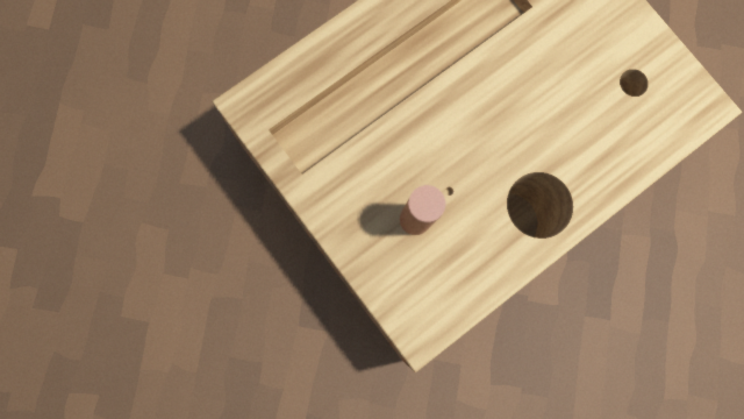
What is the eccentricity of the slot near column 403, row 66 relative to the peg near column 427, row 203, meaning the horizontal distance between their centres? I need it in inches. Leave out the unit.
3.0
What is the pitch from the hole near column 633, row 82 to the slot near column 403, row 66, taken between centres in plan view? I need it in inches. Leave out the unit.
4.5
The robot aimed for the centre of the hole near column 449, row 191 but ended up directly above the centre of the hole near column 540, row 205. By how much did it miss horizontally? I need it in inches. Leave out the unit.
1.7
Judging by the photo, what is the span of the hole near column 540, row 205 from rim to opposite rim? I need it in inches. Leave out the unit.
1.3
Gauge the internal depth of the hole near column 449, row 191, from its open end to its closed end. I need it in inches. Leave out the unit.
0.2
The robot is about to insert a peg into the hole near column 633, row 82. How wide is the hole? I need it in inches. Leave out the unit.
0.6
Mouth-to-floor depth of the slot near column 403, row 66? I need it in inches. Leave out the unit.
0.4
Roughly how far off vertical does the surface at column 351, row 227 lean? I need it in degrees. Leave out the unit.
90
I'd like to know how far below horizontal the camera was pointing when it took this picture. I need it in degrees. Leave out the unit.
81
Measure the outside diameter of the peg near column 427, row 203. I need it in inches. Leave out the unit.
0.6
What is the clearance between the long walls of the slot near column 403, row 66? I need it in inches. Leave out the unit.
1.1
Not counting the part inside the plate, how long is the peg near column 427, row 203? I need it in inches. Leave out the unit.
1.8
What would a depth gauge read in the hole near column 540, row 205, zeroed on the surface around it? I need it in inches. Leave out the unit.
2.3
